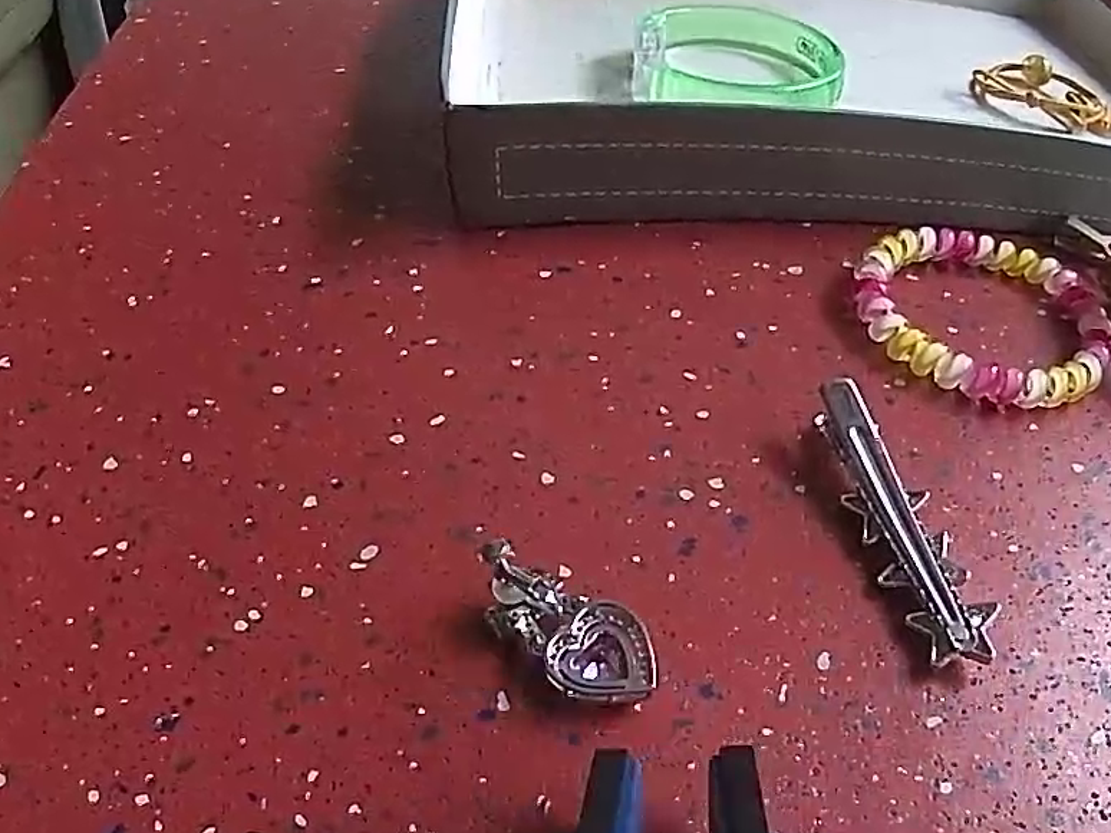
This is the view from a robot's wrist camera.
Q1. Assuming the lens faces south, is the silver heart pendant west or east of the silver star hair clip?
A1. east

Q2. If the silver heart pendant were in the middle of the frame, which direction, left or right, would the camera turn to put the silver star hair clip there instead?
A2. right

